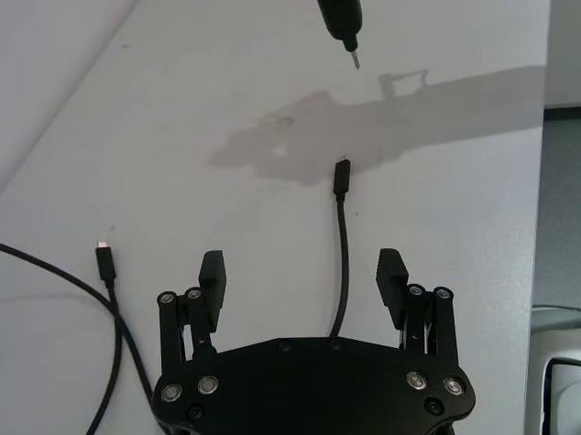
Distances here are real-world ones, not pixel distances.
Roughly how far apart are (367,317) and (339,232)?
0.069 m

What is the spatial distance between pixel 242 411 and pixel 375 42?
375 millimetres

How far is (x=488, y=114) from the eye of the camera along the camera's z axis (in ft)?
0.975

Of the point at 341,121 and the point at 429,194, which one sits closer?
the point at 429,194

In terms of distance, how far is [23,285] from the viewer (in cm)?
32.3

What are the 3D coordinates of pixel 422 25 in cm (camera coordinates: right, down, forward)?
(13.5, -19.8, 36.9)

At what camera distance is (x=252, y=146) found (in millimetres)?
343

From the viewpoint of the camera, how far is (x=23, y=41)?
41.8cm

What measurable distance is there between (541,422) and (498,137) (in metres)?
0.399

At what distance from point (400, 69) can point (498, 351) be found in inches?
10.13

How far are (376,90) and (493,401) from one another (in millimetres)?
265

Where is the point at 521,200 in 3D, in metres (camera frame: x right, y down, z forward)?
(0.167, -0.013, 0.259)

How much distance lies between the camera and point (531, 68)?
30.8 centimetres

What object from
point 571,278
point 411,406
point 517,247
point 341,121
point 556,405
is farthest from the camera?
point 571,278

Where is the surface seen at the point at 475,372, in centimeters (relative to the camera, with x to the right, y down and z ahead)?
(11.2, 9.4, 21.7)

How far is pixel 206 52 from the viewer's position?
0.438m

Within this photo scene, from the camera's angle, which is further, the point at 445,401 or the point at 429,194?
the point at 429,194

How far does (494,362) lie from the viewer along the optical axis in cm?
21.8

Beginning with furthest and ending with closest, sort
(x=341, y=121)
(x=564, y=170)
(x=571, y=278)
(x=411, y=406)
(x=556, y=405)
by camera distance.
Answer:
1. (x=564, y=170)
2. (x=571, y=278)
3. (x=556, y=405)
4. (x=341, y=121)
5. (x=411, y=406)

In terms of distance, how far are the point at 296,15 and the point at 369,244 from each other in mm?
312

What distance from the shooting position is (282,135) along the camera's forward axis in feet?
1.114

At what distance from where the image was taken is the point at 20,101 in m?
0.419

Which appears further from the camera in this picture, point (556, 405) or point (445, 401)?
point (556, 405)
